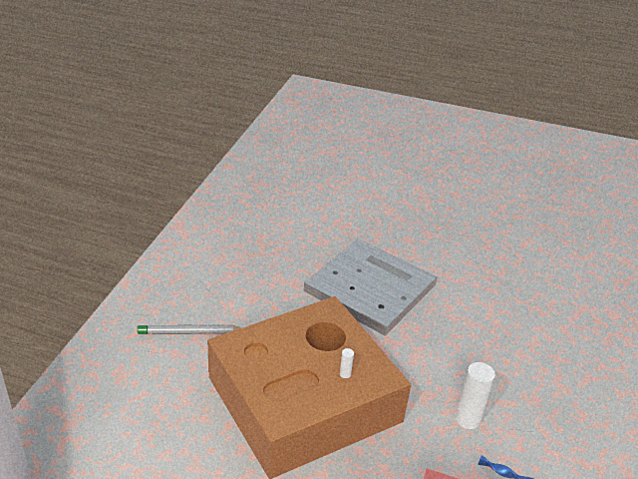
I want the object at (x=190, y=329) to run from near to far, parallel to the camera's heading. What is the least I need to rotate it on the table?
82 deg.
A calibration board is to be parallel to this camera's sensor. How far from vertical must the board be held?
38 deg.
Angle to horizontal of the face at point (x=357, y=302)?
0 deg.
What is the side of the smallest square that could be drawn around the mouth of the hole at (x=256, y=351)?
0.7 inches.
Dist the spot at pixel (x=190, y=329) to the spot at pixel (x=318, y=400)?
5.7 inches.
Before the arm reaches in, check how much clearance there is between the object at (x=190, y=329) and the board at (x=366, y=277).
2.8 inches.
